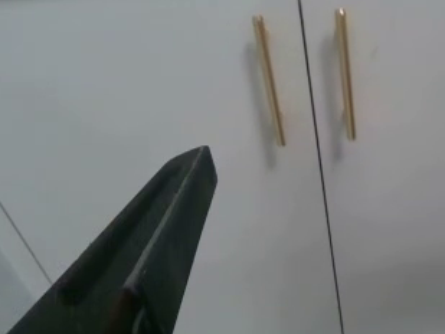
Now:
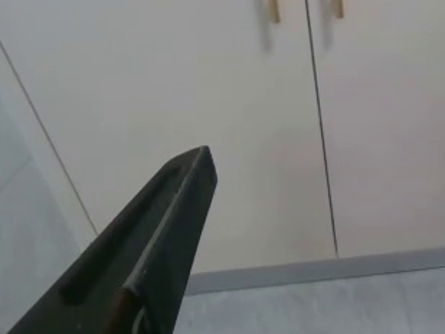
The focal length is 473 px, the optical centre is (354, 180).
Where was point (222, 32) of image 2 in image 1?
[221, 151]
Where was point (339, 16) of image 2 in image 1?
[350, 137]
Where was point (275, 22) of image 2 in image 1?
[280, 144]
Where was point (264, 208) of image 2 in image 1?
[267, 310]
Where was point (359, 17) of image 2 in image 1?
[372, 133]
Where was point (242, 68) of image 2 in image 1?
[244, 184]
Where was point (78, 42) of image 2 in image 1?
[62, 166]
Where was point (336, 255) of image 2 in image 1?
out of view
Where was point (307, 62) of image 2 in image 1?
[315, 177]
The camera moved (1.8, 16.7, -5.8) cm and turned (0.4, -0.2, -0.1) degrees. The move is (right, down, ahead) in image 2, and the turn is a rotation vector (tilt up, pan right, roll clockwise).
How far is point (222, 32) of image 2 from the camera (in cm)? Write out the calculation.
Match in image 1: (221, 151)
Lens distortion: small
Without the rotation = (221, 151) rotated by (-0.4, 0.2, 0.1) degrees = (223, 154)
Parallax in y = 154 - 32 = 122 px
Pixels from centre = 154 - 180 = -26 px
Depth = (focal length · move down - pixels from centre · move ahead) / parallax = (473 · 16.7 - (-26) · (-5.8)) / 122 = (7899.1 - 150.8) / 122 = 7748.3 / 122 = 63.5 cm
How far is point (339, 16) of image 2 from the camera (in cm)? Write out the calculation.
Match in image 1: (350, 137)
Lens distortion: small
Without the rotation = (350, 137) rotated by (-0.4, 0.2, 0.1) degrees = (352, 140)
Parallax in y = 140 - 16 = 124 px
Pixels from centre = 140 - 180 = -40 px
Depth = (focal length · move down - pixels from centre · move ahead) / parallax = (473 · 16.7 - (-40) · (-5.8)) / 124 = (7899.1 - 232) / 124 = 7667.1 / 124 = 61.8 cm
